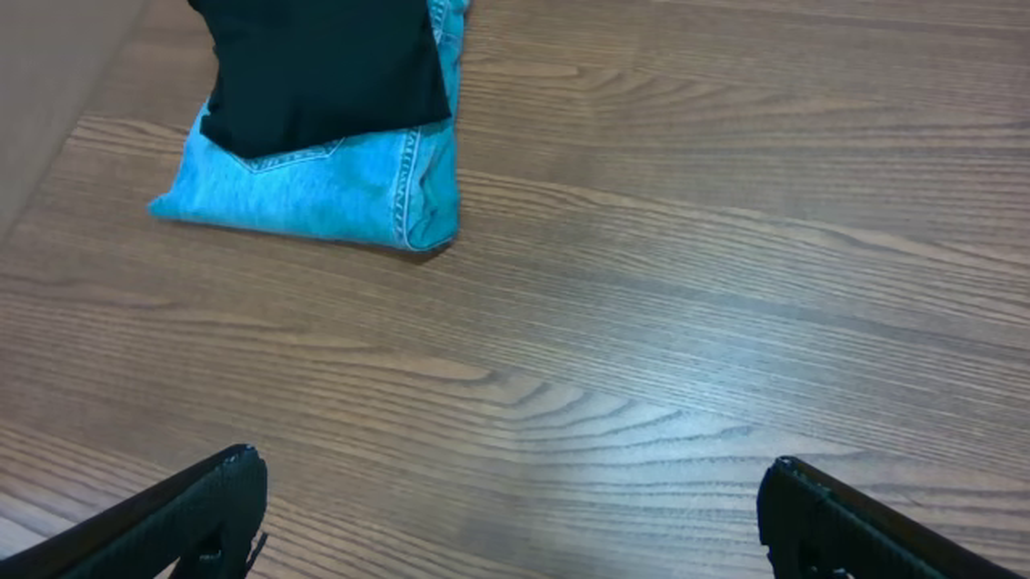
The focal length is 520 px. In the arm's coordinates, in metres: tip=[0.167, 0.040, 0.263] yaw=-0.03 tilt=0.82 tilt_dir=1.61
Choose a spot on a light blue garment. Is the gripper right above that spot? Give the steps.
Light blue garment: at (362, 190)
Spot straight below the gripper: (544, 485)
Offset right in the image ≈ -0.136 m
Offset up in the image ≈ 0.212 m
Image right, in the arm's axes = (cos(yaw), sin(yaw)) = (cos(-0.03), sin(-0.03)) = (1.000, -0.030)
Image up, in the arm's axes = (-sin(yaw), cos(yaw)) = (0.030, 1.000)
Move = offset right · image right + offset up · image up = -0.136 · (1.000, -0.030) + 0.212 · (0.030, 1.000) = (-0.130, 0.216) m
Goal = tip + move = (0.167, 0.040) + (-0.130, 0.216) = (0.037, 0.256) m
Length of the move = √((-0.130)² + 0.216²) = 0.252 m
Lined up (within 0.02 m)? 0.252 ≥ 0.02, so no
